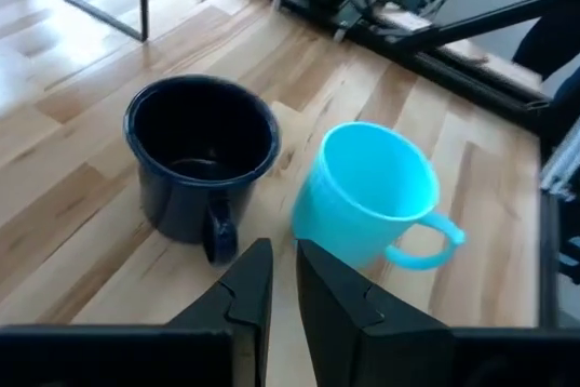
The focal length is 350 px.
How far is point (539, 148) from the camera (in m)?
0.479
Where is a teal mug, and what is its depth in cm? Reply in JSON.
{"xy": [368, 194], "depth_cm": 29.9}
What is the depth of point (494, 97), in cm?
49.5
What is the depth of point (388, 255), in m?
0.286
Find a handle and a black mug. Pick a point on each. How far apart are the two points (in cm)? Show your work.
Handle: at (219, 235), depth: about 21.3 cm
Black mug: at (201, 128), depth: about 29.2 cm
Difference in the image plane: about 8.4 cm
Depth difference = 29.2 - 21.3 = 7.9 cm
Total distance = sqrt(difference in the image plane^2 + depth difference^2) = sqrt(8.4^2 + 7.9^2) = 11.5 cm
